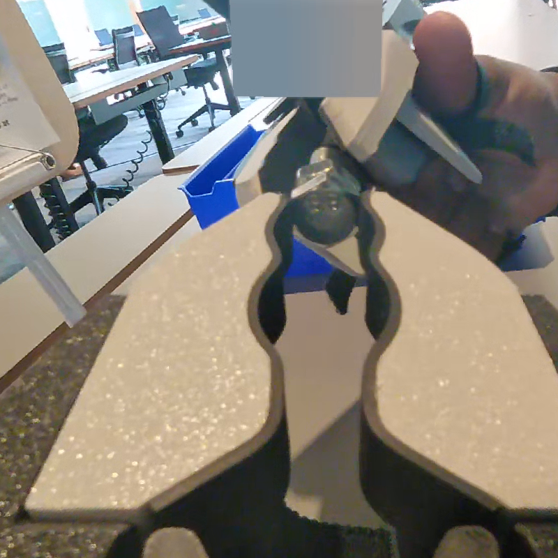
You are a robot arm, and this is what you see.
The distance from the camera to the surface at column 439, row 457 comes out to 2.6 inches.
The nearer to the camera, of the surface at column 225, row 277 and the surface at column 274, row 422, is the surface at column 274, row 422.
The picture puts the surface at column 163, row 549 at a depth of 2.4 inches.
